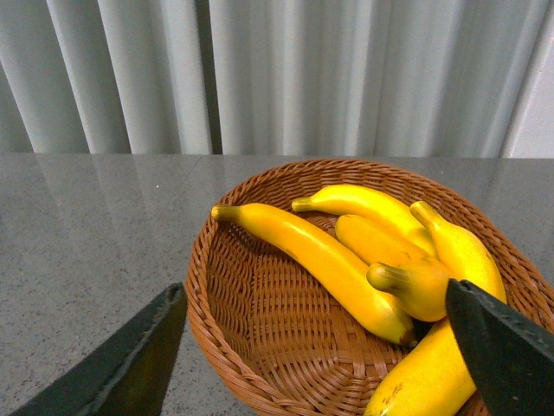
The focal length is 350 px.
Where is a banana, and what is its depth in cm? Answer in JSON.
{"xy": [331, 263], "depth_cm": 29.0}
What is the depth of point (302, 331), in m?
0.270
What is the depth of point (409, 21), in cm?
54.2
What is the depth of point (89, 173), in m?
0.567
